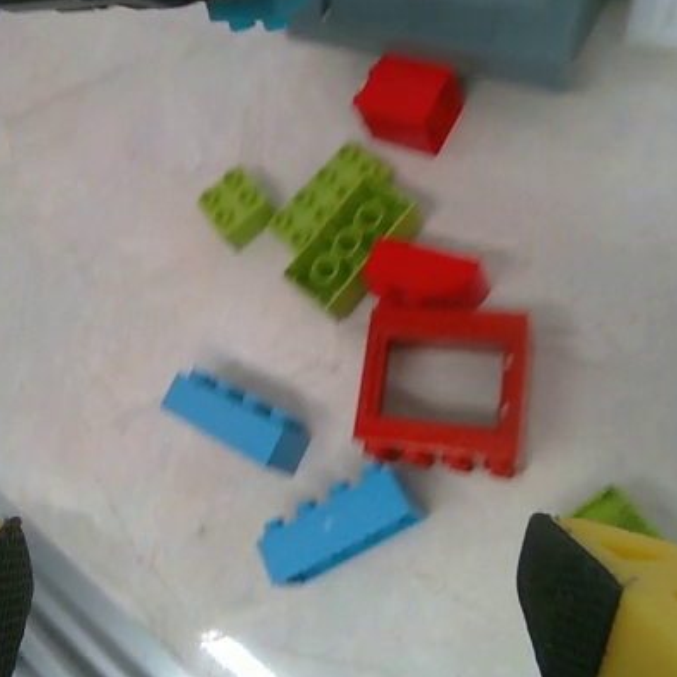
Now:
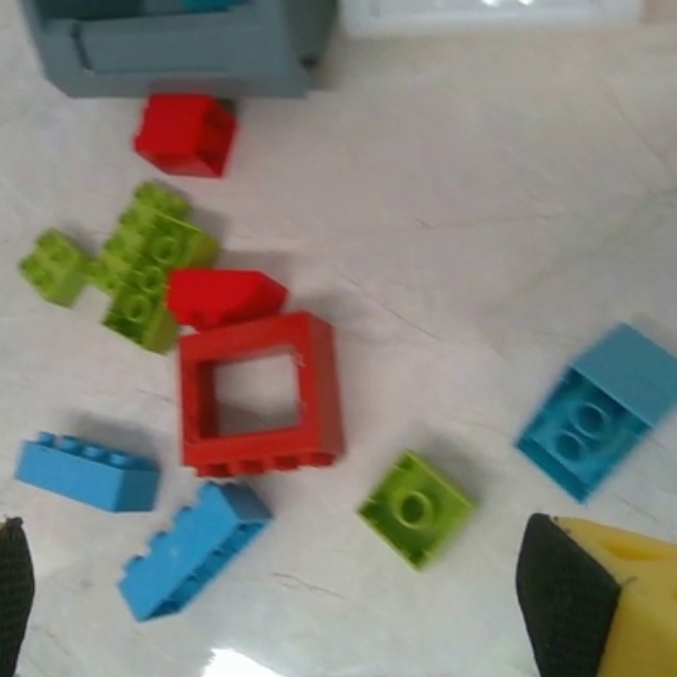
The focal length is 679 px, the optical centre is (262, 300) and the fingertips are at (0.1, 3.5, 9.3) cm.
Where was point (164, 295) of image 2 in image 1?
[360, 261]
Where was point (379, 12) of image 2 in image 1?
[671, 22]
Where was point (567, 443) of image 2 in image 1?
out of view
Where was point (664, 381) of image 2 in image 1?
out of view
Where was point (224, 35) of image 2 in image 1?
[501, 9]
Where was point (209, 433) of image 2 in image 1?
[381, 412]
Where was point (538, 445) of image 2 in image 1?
out of view
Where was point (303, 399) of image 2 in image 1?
[503, 403]
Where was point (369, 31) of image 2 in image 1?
[654, 40]
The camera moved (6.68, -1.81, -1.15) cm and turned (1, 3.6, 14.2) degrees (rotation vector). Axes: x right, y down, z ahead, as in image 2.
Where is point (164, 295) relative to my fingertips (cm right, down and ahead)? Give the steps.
Same point in image 1: (360, 261)
Lens distortion: small
Without the rotation = (360, 261) rotated by (-1, -3.6, -14.2) degrees = (306, 256)
Shift in x = 306 - 164 = 142 px
Pixels from centre = 306 - 262 = 44 px
Depth = (focal length × move right - pixels from centre × move ahead) / shift = (679 × 6.68 - 44 × (-1.15)) / 142 = (4535.72 - (-50.6)) / 142 = 4586.32 / 142 = 32.3 cm
Right of the camera = (x - centre x) × depth / focal length = (164 - 262) × 32.3 / 679 = -4.7 cm
Down from the camera = (y - centre y) × depth / focal length = (295 - 300) × 32.3 / 679 = -0.2 cm
Offset = (right, down, depth) - fingertips = (-4.7, -0.2, 32.3) - (0.1, 3.5, 9.3) = (-4.8, -3.7, 23.0) cm
Is that point where the fingertips would close? no
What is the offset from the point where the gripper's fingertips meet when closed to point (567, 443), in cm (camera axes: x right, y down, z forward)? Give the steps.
Same point in image 1: out of view, so can't triangulate
Depth ≈ 23.9 cm
Right of the camera = (x - centre x) × depth / focal length = (567 - 262) × 23.9 / 679 = 10.7 cm
Down from the camera = (y - centre y) × depth / focal length = (443 - 300) × 23.9 / 679 = 5.0 cm
Offset = (right, down, depth) - fingertips = (10.7, 5.0, 23.9) - (0.1, 3.5, 9.3) = (10.6, 1.5, 14.6) cm
Is that point where the fingertips would close? no
